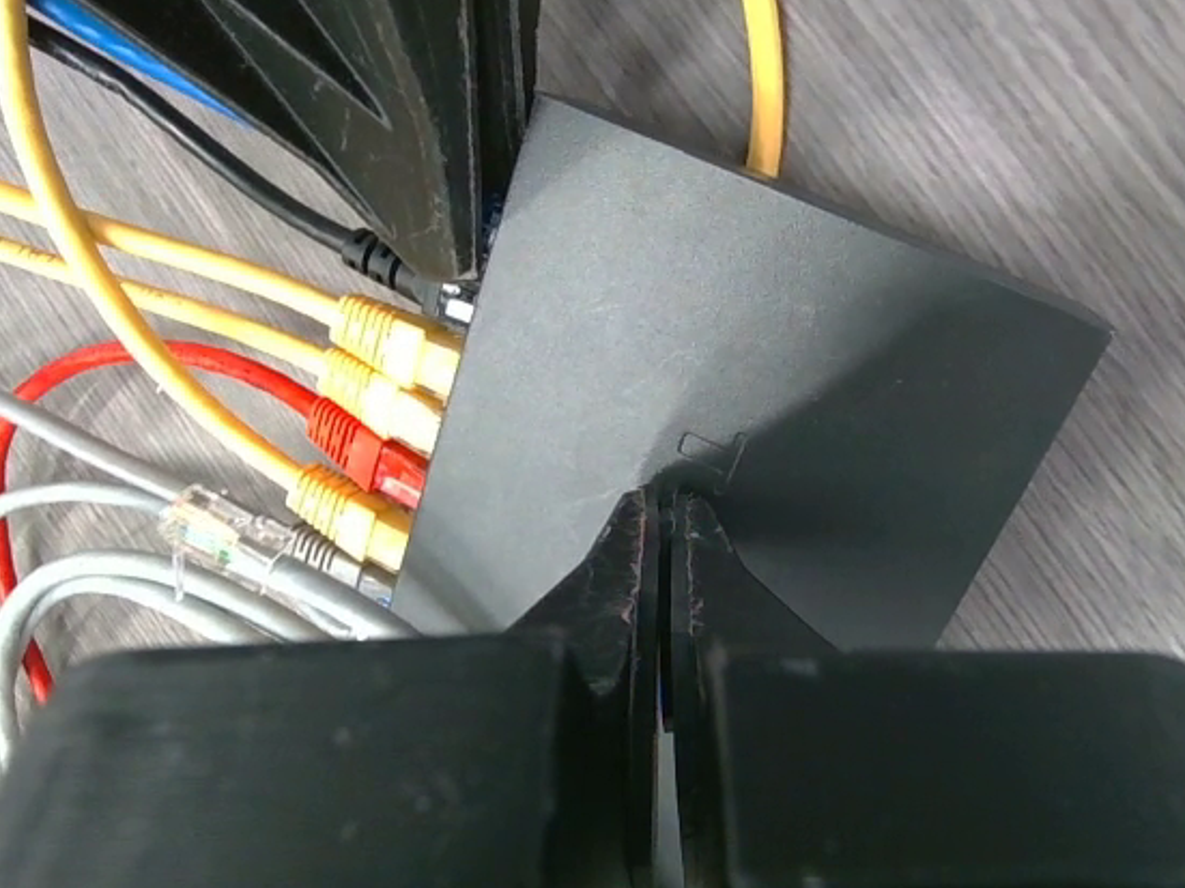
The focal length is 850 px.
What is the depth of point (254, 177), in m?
0.18
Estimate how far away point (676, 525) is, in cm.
12.9
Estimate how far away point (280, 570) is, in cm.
17.0
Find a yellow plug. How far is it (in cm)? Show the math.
Location: (409, 347)
Opposite edges: (385, 373), (407, 312)
Span in pixels = √((407 − 385)² + (373 − 312)²) = 65 px
True span ≈ 1.3 cm
Depth = focal length × true span ÷ span in pixels = 850 × 1.3 ÷ 65 = 17.0 cm
